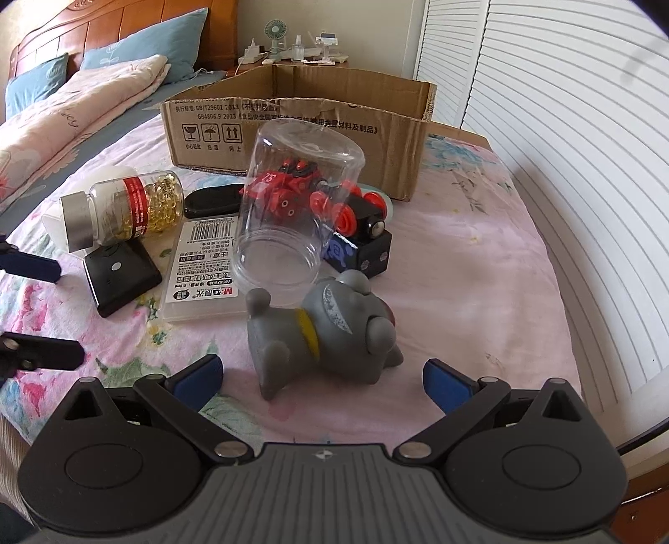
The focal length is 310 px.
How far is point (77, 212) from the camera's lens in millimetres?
146

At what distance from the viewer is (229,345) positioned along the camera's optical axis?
160 millimetres

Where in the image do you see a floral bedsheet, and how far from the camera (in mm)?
(480, 260), 210 mm

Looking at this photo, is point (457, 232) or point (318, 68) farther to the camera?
point (318, 68)

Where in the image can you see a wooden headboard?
[104,37]

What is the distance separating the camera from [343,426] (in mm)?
133

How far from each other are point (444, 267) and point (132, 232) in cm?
21.9

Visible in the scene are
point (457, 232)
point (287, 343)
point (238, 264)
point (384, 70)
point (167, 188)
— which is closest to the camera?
point (287, 343)

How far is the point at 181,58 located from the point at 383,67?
0.933 m

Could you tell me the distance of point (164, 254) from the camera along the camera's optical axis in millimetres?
203

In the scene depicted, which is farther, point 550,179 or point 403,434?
point 550,179

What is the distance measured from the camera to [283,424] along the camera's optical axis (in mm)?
133

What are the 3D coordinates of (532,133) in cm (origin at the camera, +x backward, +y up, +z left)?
(-39.8, 26.3, -36.0)

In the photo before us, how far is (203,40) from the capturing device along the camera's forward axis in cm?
96.3

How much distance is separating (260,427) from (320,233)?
9.8 cm

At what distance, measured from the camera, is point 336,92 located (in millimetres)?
402

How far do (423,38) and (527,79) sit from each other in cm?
99.2

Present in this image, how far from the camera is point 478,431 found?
0.065 meters

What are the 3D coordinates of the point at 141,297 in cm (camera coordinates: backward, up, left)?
(-17.7, -0.7, 11.8)
